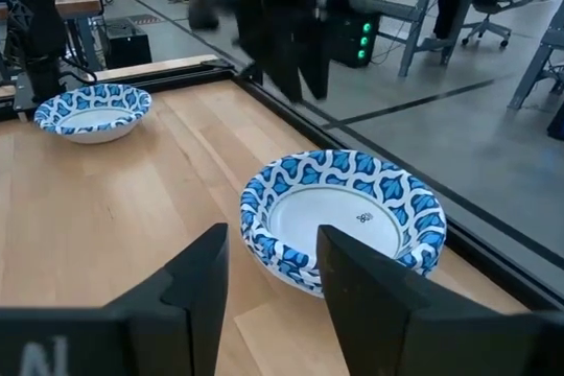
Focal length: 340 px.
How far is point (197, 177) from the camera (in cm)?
46.8
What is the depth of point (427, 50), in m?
3.238
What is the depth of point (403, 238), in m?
0.330
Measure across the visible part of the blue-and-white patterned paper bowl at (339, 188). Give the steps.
Real size ≈ 18.6 cm
Edges: (243, 237), (437, 199)
Size in the image = √((437 - 243)² + (237 - 199)²) = 198 px
